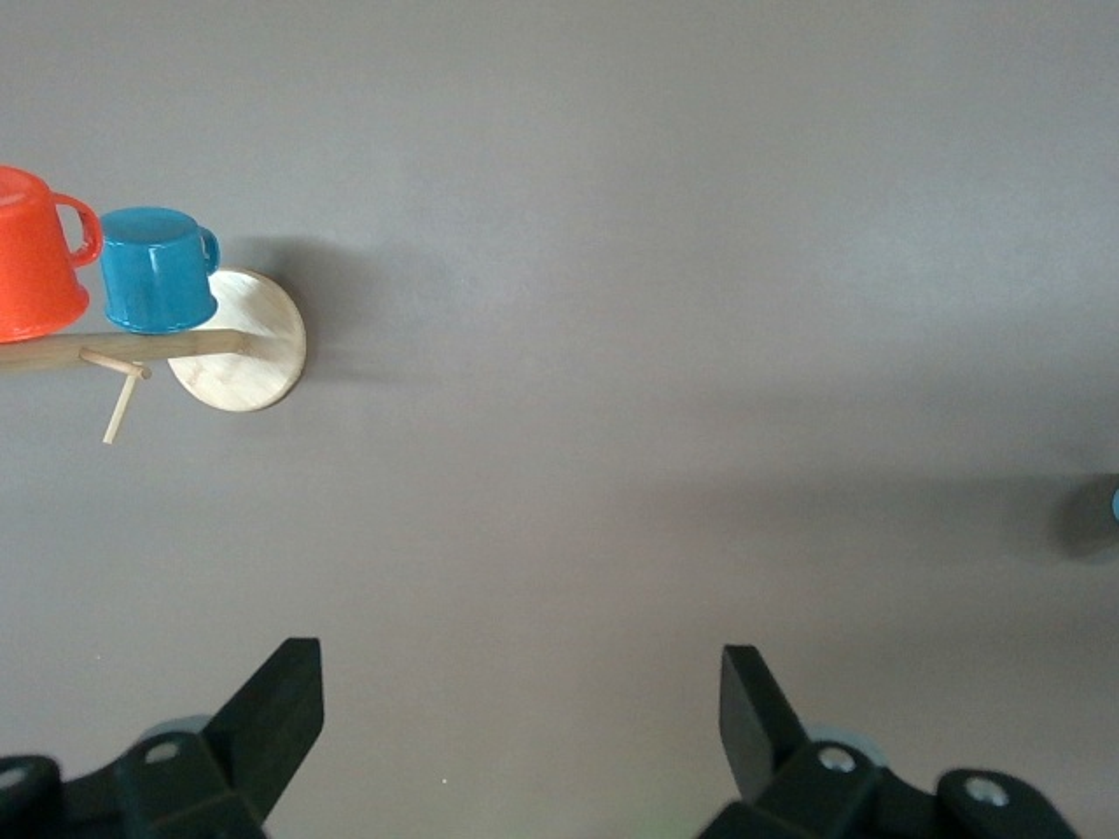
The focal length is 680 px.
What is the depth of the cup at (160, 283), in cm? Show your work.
Physical size ≈ 8.6 cm
Opposite edges: (160, 208), (160, 332)
Size in pixels = 332 - 208 = 124 px
Depth = focal length · physical size / size in pixels = 680 · 8.6 / 124 = 47.2 cm
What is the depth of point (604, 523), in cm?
63.3
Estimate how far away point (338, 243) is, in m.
0.600
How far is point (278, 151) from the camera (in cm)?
59.0
